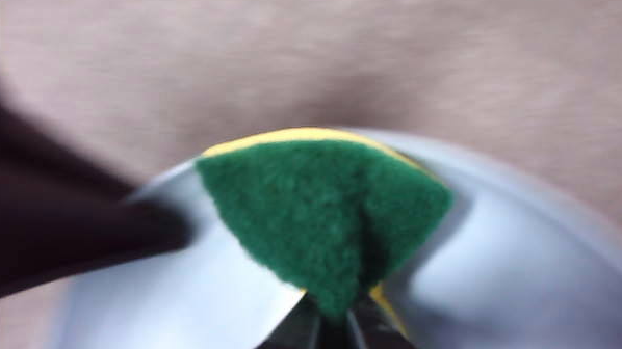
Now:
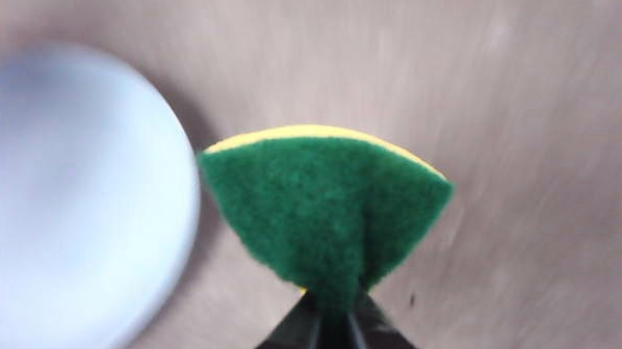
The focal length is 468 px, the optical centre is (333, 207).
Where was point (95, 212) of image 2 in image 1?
hidden
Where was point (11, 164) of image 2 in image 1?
hidden
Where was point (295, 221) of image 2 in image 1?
moved
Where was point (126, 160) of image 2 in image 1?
hidden
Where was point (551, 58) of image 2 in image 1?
out of view
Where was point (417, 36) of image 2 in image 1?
out of view
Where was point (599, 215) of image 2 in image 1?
out of view
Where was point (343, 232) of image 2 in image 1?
moved
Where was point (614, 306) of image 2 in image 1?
out of view
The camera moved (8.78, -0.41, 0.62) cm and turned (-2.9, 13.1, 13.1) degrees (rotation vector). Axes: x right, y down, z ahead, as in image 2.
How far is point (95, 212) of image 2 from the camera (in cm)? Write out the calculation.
Same point in image 1: hidden, so can't triangulate
Depth by eye ≈ 27.5 cm
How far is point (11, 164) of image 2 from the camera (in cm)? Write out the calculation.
Same point in image 1: hidden, so can't triangulate
Depth by eye ≈ 28.6 cm
